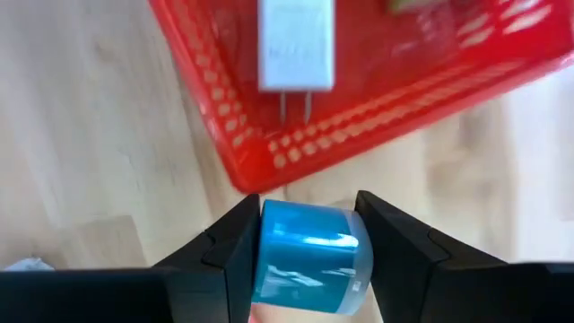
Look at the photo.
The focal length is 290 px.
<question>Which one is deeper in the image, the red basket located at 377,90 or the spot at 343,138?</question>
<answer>the red basket located at 377,90</answer>
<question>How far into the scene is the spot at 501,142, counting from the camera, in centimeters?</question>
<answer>around 18.5cm</answer>
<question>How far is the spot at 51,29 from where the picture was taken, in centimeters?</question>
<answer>around 15.0cm</answer>
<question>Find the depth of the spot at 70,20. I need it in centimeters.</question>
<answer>around 15.0cm</answer>
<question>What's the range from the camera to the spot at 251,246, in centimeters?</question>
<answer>around 8.3cm</answer>
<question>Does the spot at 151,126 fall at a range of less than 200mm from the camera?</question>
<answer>yes</answer>
